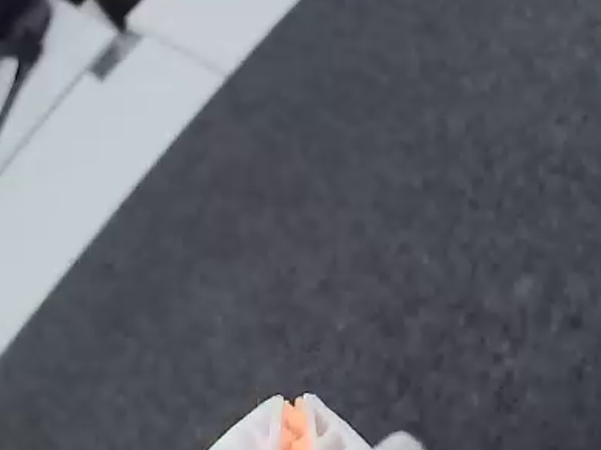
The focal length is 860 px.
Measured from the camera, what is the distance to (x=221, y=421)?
304 millimetres

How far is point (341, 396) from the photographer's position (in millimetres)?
278

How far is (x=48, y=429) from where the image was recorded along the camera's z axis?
1.186 ft

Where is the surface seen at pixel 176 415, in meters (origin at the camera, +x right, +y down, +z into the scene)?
(-0.048, 0.073, 0.319)

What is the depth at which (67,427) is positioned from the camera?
1.164ft

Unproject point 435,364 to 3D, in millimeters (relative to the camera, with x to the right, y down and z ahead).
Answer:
(43, 44, 265)

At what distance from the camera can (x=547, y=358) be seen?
243 mm

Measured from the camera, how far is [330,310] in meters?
0.303

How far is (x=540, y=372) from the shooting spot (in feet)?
0.793

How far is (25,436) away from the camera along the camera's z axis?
0.369m

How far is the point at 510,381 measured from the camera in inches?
9.68
